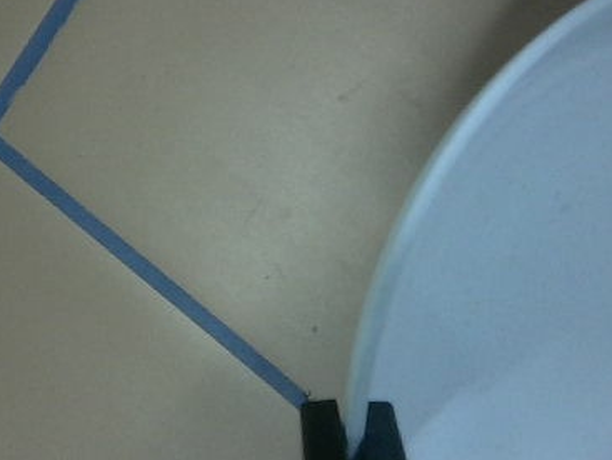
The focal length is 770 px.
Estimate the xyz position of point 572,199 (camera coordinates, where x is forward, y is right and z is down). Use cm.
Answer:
(19.0, 6.5, -0.8)

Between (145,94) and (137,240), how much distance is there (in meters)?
0.072

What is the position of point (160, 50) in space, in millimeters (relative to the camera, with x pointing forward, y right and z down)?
(348, -67, -82)

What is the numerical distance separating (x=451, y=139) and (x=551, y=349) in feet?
0.248

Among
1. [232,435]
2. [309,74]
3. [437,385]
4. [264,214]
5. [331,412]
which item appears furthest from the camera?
[232,435]

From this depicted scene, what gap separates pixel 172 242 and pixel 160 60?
3.43 inches

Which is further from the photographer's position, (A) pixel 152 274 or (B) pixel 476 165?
(A) pixel 152 274

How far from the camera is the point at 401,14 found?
0.326m

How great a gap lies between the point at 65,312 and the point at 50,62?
126mm

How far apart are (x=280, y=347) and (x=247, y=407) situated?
1.48 inches

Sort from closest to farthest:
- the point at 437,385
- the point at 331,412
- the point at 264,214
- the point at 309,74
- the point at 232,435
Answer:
the point at 331,412 < the point at 437,385 < the point at 309,74 < the point at 264,214 < the point at 232,435

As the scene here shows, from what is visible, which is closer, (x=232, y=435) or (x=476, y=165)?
(x=476, y=165)

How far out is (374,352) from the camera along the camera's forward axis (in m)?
0.160

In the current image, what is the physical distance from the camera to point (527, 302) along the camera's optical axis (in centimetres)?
19.4

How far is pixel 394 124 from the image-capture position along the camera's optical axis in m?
0.339

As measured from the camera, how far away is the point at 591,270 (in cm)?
20.0

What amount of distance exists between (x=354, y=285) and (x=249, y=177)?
2.77 inches

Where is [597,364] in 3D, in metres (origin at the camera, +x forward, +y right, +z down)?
(0.209, 0.077, 0.035)

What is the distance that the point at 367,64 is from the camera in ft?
1.095

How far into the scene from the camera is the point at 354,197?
35.1 centimetres

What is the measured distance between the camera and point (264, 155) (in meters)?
0.353

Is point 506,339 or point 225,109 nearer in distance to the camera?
point 506,339

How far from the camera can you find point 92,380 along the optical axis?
0.402 metres
